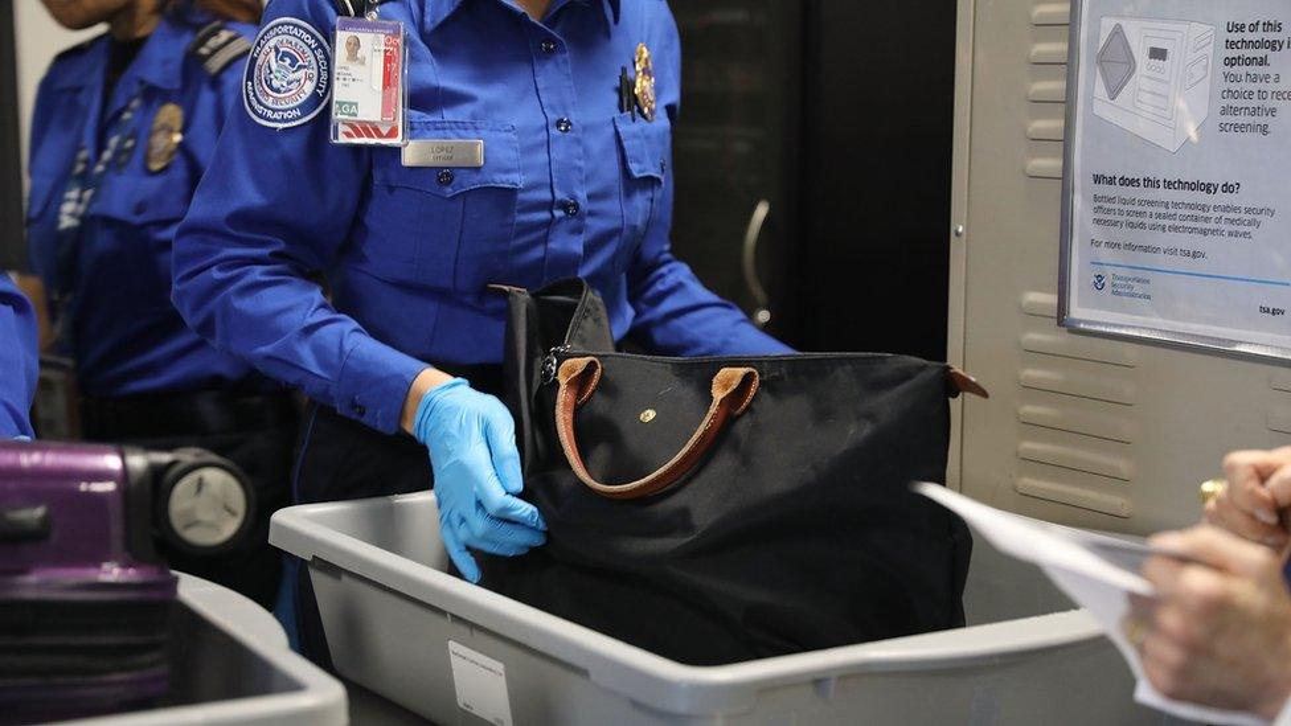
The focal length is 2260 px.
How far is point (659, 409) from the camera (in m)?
1.699
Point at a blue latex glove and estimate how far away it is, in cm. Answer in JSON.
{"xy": [476, 476], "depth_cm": 176.7}
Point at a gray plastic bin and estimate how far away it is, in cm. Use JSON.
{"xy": [640, 685], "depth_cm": 146.0}
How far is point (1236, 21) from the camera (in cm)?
171.9
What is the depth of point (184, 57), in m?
2.449
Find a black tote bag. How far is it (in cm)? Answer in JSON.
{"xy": [726, 491], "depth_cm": 162.1}
